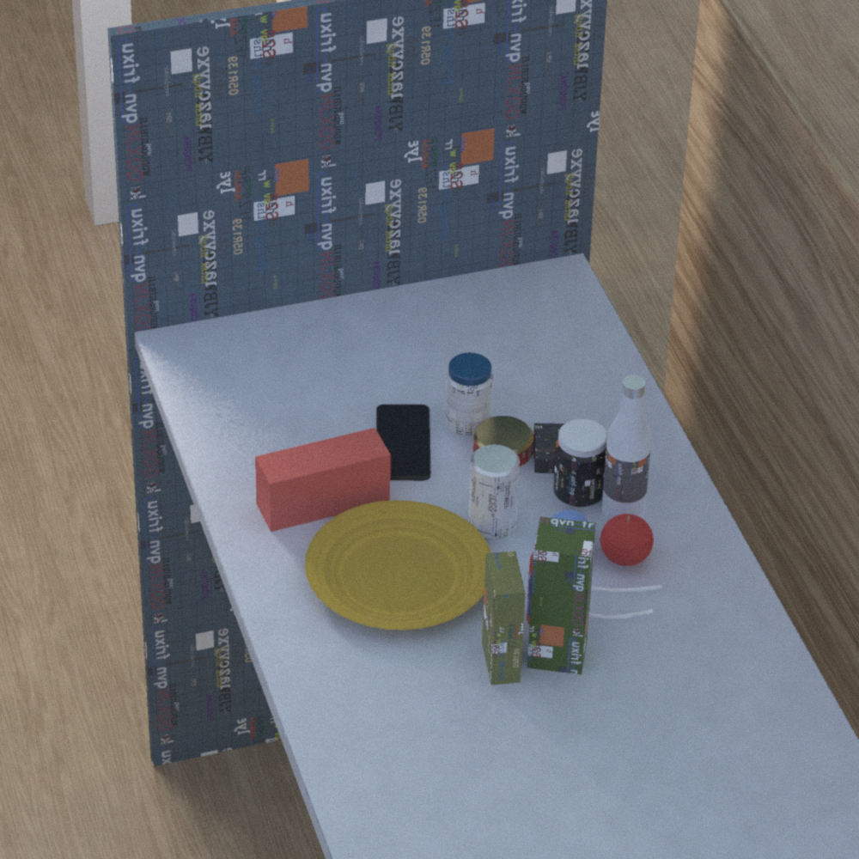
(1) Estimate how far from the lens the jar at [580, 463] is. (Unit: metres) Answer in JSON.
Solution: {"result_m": 4.16}
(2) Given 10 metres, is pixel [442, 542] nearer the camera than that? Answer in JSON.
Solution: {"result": true}
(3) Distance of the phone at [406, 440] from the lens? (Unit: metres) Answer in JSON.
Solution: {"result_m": 4.31}
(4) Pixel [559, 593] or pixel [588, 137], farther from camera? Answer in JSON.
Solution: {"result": "pixel [588, 137]"}
